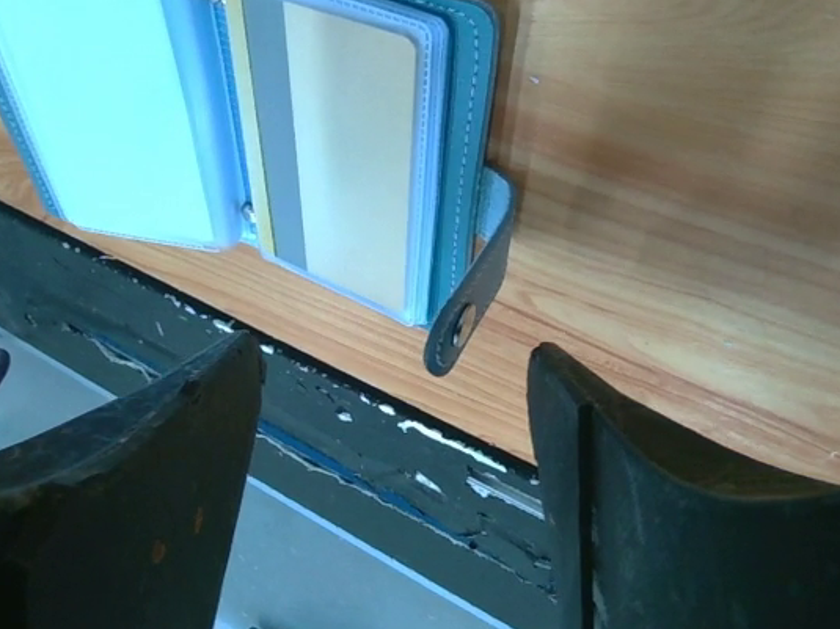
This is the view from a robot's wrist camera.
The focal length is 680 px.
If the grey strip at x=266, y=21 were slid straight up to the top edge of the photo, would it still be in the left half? yes
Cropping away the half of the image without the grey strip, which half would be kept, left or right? left
